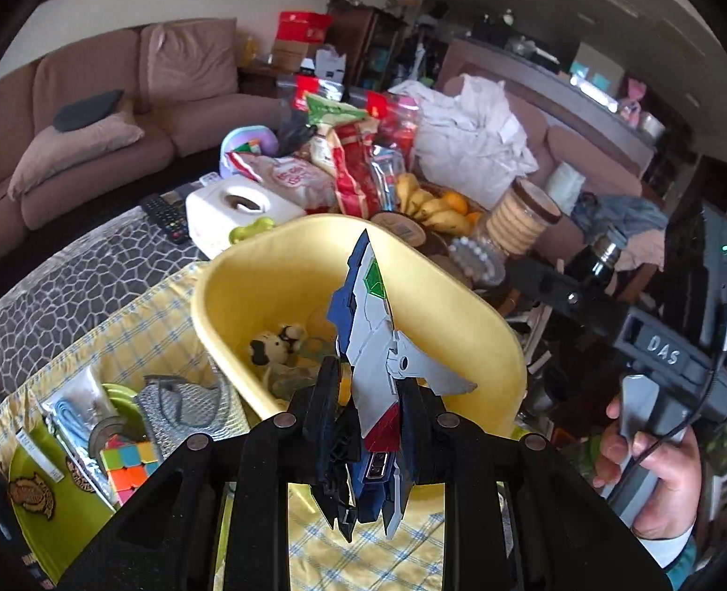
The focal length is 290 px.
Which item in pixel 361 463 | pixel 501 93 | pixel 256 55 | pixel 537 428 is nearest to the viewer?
pixel 361 463

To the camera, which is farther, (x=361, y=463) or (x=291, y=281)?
(x=291, y=281)

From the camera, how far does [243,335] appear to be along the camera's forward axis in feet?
0.91

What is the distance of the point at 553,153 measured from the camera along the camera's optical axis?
111.0 cm

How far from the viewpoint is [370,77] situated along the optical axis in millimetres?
2027

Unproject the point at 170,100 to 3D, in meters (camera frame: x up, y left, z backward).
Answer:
(0.935, 0.936, -0.926)

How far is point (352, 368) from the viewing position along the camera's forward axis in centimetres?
11.5

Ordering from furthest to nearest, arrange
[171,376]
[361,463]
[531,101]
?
[531,101]
[171,376]
[361,463]

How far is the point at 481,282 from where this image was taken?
394 millimetres

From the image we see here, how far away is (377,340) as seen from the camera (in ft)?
0.37

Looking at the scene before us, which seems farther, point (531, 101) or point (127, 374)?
point (531, 101)

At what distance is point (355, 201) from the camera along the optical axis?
1.423 feet

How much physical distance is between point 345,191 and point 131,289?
365 millimetres

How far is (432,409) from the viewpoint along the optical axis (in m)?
0.09

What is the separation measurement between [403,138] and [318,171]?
0.669 feet

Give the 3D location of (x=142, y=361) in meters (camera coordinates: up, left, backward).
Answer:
(-0.081, 0.271, -0.273)

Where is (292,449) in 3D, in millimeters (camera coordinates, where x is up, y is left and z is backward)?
(-43, 20, -72)

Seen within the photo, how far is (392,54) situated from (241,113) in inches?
74.40

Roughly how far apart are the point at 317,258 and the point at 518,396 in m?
0.24

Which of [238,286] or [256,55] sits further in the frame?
[256,55]

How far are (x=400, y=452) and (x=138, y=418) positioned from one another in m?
0.28

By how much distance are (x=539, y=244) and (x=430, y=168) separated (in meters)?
0.55

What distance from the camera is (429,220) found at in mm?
476
